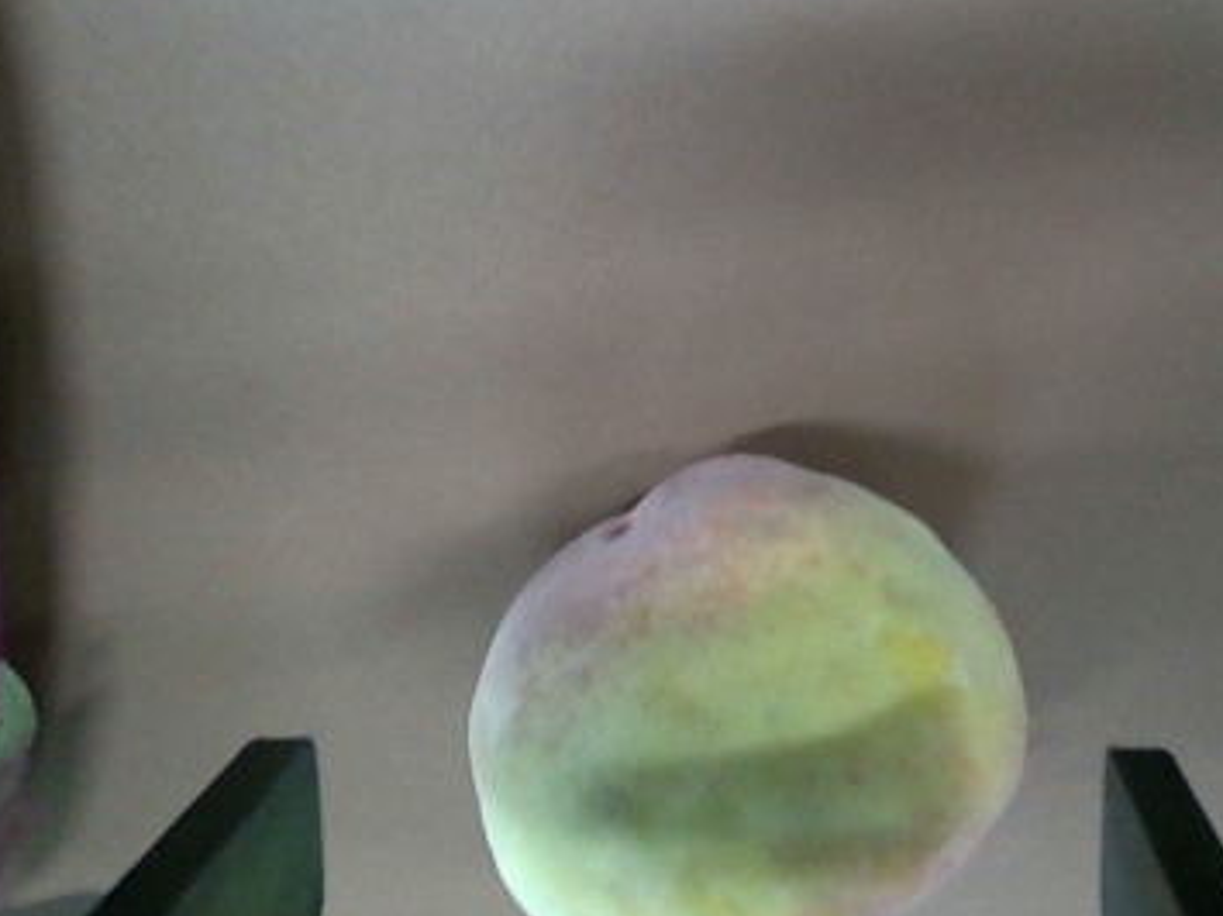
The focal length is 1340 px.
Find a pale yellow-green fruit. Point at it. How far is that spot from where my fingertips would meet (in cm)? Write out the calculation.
Where the fingertips would meet: pixel (723, 779), depth ~ 16.4 cm
Pale yellow-green fruit: pixel (745, 735), depth ~ 16.5 cm
Ahead = object depth - fingertip depth = 16.5 - 16.4 = 0.1 cm
Right of the fingertips ~ 0.3 cm
Down from the fingertips ~ -0.5 cm
Straight-line distance = sqrt(ahead**2 + right**2 + down**2) = sqrt(0.1**2 + 0.3**2 + (-0.5)**2) = 0.6 cm
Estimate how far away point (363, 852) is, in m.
0.245
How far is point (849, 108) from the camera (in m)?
0.202
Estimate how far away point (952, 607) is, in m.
0.181
